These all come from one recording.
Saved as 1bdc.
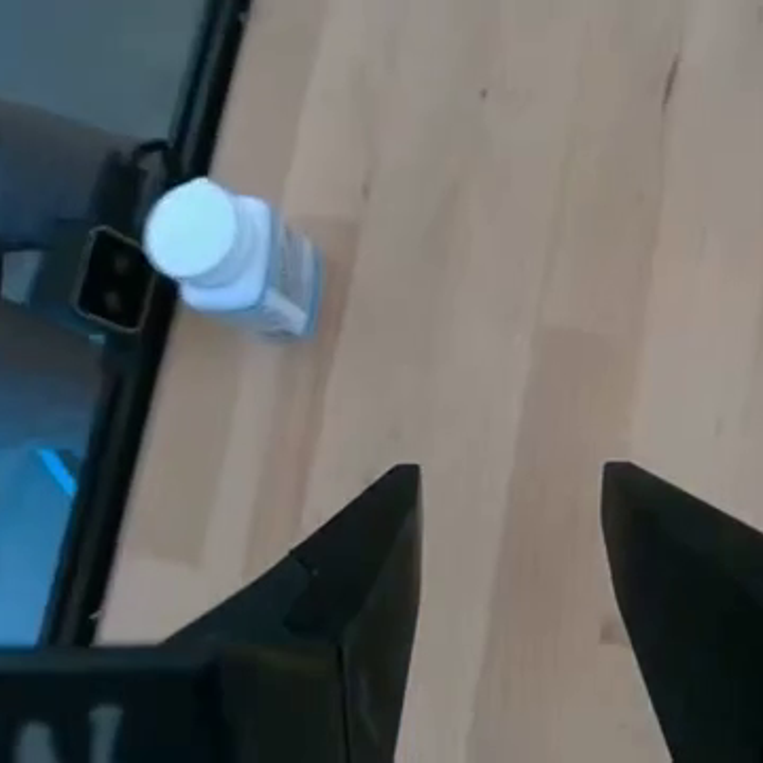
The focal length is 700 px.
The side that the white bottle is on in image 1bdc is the left.
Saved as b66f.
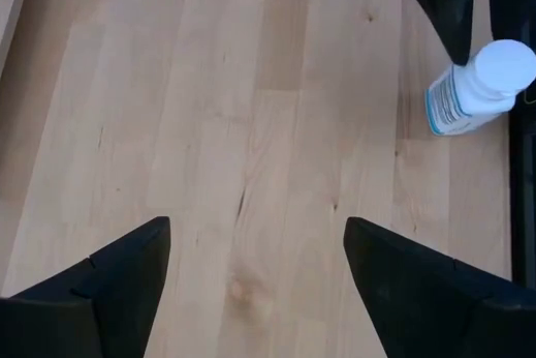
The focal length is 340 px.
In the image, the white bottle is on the right.
